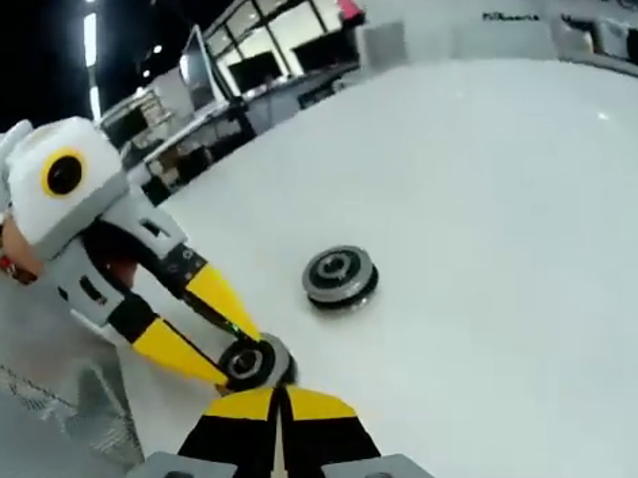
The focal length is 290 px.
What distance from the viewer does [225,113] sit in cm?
67.3

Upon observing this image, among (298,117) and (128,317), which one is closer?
(128,317)

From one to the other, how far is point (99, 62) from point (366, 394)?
4976 mm

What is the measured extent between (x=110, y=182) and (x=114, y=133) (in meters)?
3.885

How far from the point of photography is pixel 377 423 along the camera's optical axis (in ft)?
0.337

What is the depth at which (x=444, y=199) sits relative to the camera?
0.687ft

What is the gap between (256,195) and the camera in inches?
13.94

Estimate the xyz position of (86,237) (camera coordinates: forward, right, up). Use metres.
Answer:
(0.132, -0.141, 0.002)

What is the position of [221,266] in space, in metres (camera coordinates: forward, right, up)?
(0.250, -0.089, -0.025)

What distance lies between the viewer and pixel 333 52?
291.3 cm

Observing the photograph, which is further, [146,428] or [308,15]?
[308,15]

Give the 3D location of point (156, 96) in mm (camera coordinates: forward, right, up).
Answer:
(4634, -3206, 2978)

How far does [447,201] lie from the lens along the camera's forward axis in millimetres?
207

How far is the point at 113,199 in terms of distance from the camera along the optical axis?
14.1cm

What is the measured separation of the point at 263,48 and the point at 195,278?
4.751 metres

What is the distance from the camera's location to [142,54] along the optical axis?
2.182 feet

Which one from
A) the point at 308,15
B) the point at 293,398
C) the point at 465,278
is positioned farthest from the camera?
the point at 308,15

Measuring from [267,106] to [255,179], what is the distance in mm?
1957

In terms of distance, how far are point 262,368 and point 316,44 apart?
381.0 centimetres

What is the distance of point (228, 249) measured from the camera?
0.269 m

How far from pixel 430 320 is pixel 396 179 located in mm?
160

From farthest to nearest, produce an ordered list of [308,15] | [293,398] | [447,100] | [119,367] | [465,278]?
[308,15] > [447,100] > [119,367] > [465,278] > [293,398]

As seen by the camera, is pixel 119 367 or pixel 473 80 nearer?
pixel 119 367
